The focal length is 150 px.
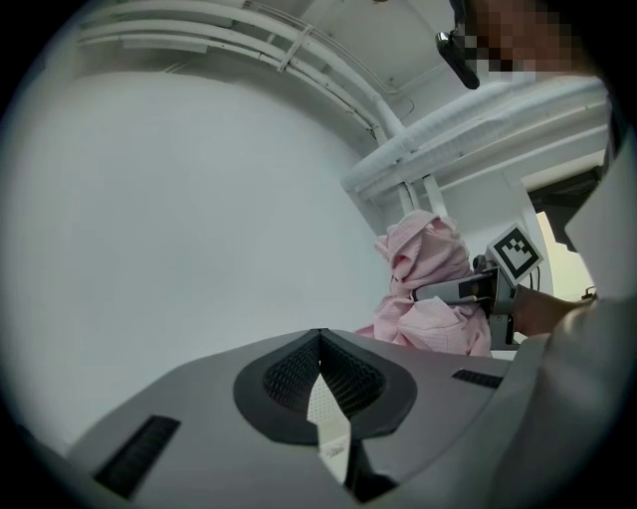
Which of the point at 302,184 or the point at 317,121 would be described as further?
the point at 317,121

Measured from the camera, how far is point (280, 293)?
2.027ft

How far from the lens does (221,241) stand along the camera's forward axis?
518 mm

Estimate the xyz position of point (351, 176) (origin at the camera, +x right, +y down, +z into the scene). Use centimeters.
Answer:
(22.7, -54.8, 96.8)

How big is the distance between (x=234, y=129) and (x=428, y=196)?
1.25m

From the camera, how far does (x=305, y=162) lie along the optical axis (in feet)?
2.84

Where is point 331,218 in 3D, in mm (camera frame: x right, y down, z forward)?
(77, -224, 900)

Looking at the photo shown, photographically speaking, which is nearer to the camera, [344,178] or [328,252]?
[328,252]

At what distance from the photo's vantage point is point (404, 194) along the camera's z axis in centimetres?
95.9

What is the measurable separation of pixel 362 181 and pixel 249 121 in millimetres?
832

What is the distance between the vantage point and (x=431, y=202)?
0.81 metres

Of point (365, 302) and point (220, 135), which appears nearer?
point (220, 135)

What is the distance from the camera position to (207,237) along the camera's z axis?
1.602 ft

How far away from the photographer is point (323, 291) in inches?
29.72

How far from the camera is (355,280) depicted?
910mm

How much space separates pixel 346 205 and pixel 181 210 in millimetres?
933

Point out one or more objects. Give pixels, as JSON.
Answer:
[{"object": "pink clothes", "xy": [426, 253]}]

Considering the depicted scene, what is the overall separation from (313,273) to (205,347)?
0.55 m
